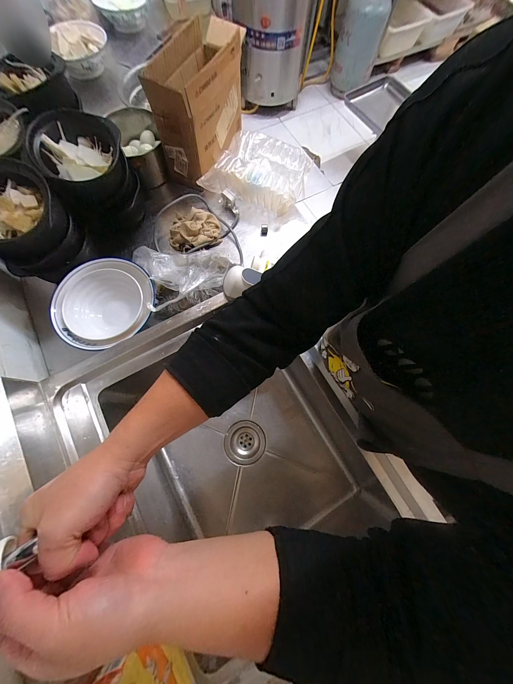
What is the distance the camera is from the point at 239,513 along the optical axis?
1.832 feet

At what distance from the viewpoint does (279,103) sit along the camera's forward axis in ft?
6.253

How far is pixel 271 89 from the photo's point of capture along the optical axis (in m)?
1.815

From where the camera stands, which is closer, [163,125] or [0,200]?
[0,200]

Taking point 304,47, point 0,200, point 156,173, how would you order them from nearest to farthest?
point 0,200 < point 156,173 < point 304,47

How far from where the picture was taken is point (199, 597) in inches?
7.36

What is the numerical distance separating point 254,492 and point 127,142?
104.0 cm

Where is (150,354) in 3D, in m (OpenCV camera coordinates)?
(-0.222, 0.027, 0.490)

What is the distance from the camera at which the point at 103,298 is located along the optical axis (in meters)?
0.555

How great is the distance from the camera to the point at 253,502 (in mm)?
574

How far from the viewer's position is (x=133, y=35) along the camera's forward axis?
0.840 m

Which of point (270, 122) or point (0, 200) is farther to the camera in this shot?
point (270, 122)

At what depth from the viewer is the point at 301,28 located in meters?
1.579

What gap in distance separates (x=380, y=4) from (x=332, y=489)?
2801 mm

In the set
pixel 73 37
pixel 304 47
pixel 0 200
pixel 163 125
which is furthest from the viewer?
pixel 304 47

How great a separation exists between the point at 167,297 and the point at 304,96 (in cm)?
252.6

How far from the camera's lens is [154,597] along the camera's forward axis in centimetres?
17.9

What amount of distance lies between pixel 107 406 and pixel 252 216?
62.5 cm

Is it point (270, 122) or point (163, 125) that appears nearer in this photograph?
point (163, 125)

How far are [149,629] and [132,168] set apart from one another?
84.0 cm

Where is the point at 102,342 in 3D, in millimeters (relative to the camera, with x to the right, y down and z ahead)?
(-340, 2, 514)

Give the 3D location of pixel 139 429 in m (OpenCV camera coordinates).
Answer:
(-0.116, 0.087, 0.231)

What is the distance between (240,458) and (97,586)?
0.470 metres
